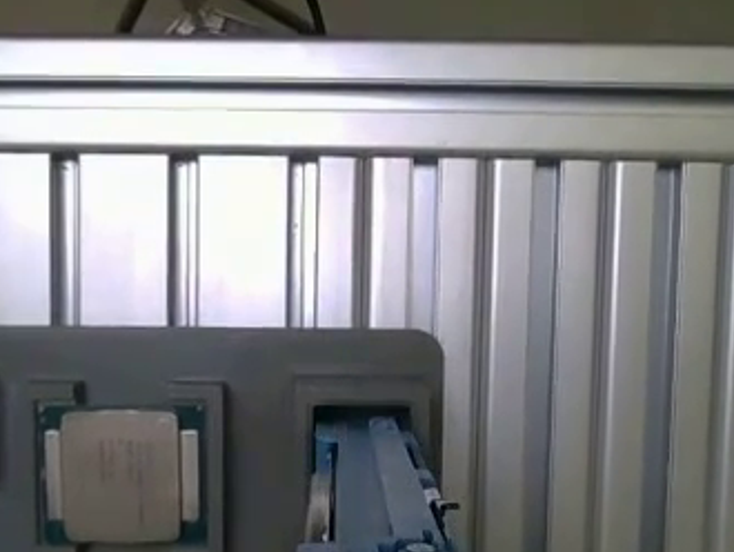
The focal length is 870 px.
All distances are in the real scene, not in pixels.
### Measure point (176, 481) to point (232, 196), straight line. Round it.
9 centimeters

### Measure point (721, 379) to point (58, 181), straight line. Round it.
23 centimeters

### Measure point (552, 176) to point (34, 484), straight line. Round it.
20 centimeters

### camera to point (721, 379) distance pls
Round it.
30 centimeters

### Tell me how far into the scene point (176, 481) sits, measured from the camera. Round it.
26 centimeters

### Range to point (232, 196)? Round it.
29 centimeters

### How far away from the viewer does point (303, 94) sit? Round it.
29 centimeters

